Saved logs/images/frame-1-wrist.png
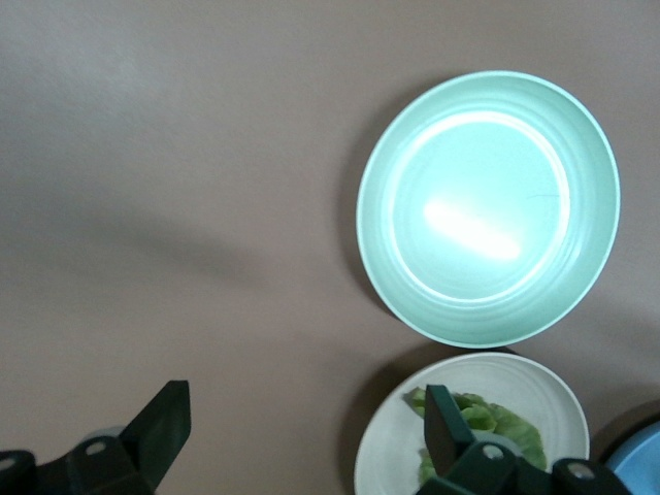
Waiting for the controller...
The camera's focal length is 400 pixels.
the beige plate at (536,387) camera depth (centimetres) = 32.9
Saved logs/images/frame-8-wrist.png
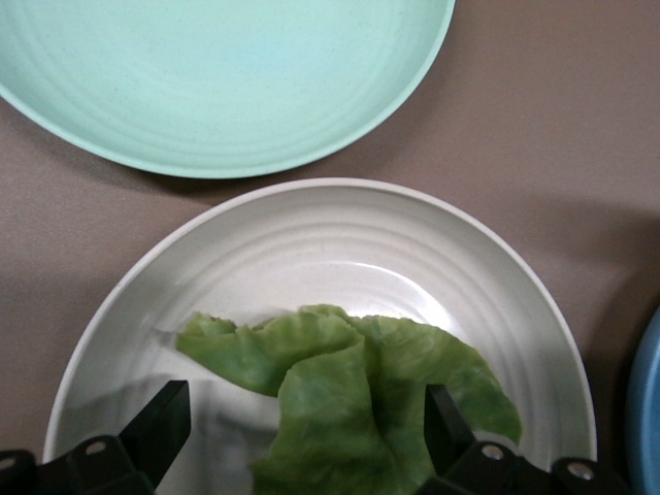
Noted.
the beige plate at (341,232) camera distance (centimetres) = 16.1
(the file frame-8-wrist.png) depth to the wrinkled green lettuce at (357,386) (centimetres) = 14.2
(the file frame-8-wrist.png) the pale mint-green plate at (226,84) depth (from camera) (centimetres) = 16.4
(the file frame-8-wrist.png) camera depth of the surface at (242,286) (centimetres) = 15.9
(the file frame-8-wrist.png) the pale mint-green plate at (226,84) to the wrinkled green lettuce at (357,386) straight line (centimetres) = 13.0
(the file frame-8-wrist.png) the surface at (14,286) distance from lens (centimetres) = 15.2
